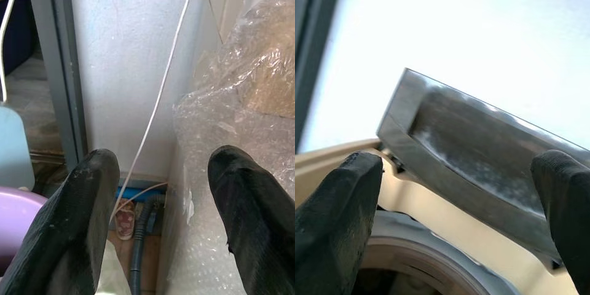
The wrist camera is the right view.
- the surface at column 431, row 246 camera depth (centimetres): 43.0
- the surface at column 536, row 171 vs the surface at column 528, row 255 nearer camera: surface at column 536, row 171
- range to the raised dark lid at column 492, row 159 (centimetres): 36.1
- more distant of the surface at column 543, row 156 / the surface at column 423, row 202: surface at column 423, row 202
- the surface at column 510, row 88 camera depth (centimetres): 47.2
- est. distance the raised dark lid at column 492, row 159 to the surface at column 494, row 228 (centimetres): 10.2
